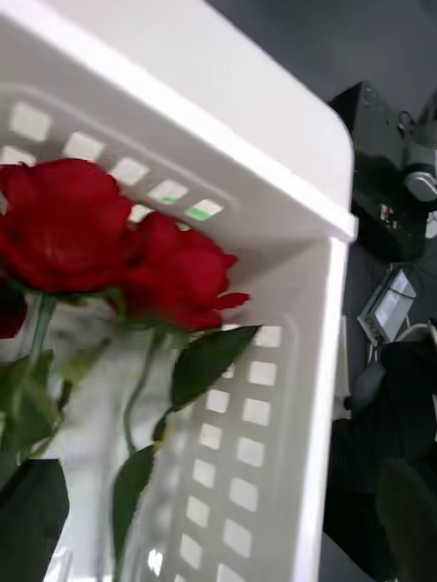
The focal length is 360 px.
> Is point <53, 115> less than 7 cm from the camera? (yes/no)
No
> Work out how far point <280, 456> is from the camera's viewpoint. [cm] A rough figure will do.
I'd say 21 cm.
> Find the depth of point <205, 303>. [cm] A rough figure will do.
Estimated at 21 cm.
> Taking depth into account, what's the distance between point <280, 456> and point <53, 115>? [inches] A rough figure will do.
It comes to 8 in.
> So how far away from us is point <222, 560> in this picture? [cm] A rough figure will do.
Approximately 22 cm.
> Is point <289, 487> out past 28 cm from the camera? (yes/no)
No
